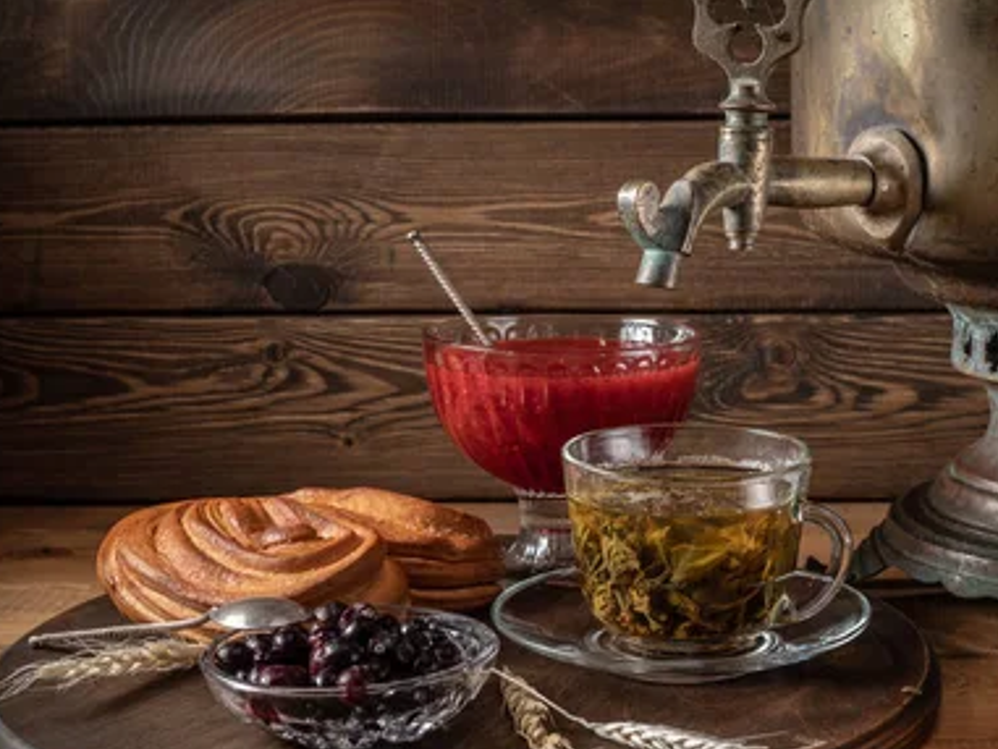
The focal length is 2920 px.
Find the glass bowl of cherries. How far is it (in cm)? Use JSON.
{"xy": [354, 674], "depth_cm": 104.8}
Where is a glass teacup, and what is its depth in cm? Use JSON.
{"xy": [695, 535], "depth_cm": 113.5}
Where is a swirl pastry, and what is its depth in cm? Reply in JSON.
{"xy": [244, 556], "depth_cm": 118.8}
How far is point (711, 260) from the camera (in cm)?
147.6
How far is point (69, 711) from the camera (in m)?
1.11
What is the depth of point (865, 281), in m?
1.48
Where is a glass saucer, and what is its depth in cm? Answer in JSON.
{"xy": [598, 650], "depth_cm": 115.6}
